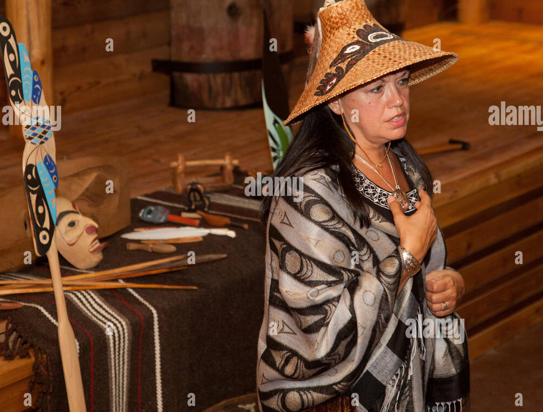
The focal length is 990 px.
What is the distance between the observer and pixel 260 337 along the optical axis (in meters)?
2.16

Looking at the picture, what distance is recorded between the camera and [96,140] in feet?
15.9

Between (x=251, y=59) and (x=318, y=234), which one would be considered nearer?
(x=318, y=234)

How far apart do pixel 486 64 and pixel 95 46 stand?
255 centimetres

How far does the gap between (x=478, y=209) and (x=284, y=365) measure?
2333 millimetres

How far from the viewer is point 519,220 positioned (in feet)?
14.8

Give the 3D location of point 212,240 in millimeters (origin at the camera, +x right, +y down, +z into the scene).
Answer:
(-203, 119, 3357)

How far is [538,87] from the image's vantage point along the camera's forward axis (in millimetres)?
5821

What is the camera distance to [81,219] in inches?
118

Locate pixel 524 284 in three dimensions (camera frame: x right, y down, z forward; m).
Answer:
(1.18, 0.37, 4.60)

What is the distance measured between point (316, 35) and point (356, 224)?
48cm

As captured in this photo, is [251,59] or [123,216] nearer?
[123,216]

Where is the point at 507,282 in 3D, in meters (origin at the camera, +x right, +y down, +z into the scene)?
(1.08, 0.35, 4.50)

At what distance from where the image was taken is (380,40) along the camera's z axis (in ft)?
6.89

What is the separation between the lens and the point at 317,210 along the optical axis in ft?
6.55

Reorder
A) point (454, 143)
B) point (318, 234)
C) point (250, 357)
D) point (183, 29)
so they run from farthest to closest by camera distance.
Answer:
point (183, 29) → point (454, 143) → point (250, 357) → point (318, 234)

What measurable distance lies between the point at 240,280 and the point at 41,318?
69 centimetres

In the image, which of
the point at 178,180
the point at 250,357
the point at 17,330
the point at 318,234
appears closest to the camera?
the point at 318,234

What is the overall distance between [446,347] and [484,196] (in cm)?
206

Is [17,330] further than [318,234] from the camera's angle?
Yes

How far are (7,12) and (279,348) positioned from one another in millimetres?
2494

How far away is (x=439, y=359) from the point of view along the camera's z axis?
7.47ft

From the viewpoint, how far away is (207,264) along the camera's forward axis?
3.18 meters
